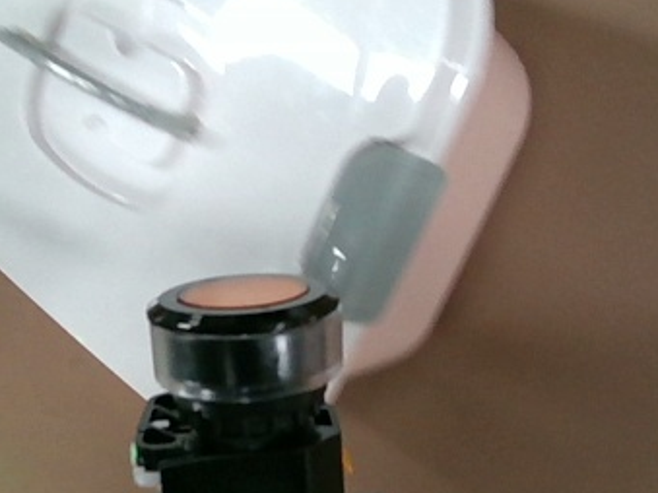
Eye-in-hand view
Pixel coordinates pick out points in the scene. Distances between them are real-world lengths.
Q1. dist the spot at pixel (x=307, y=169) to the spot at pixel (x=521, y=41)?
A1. about 17.7 centimeters

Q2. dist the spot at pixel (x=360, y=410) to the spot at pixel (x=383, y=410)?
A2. about 1.7 centimeters

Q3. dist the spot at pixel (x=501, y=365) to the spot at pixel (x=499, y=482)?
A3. about 6.2 centimeters

